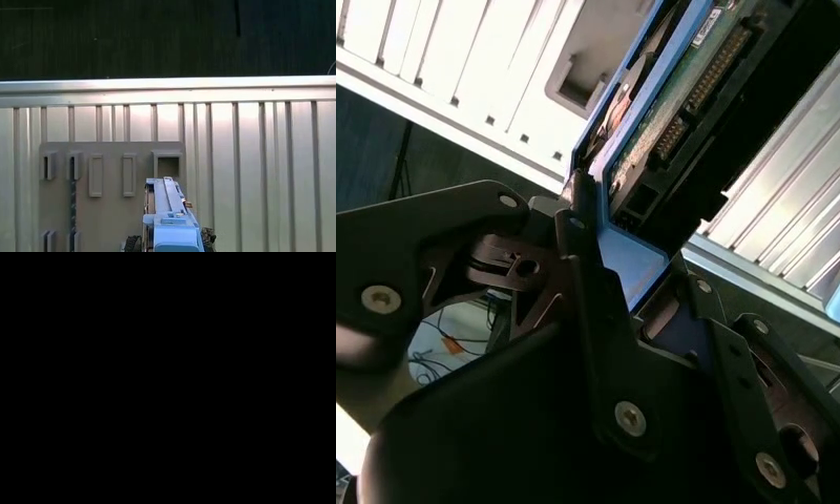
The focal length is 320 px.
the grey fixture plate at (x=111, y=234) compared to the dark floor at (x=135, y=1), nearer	The grey fixture plate.
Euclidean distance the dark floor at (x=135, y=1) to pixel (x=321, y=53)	0.797 meters.
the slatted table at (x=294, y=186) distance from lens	0.479 meters.
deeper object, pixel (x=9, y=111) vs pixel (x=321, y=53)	Pixel (x=321, y=53).
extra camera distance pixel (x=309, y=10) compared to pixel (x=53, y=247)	0.914 meters.
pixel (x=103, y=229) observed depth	0.443 meters.
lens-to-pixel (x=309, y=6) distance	1.339 meters.
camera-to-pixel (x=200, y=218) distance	0.465 meters.
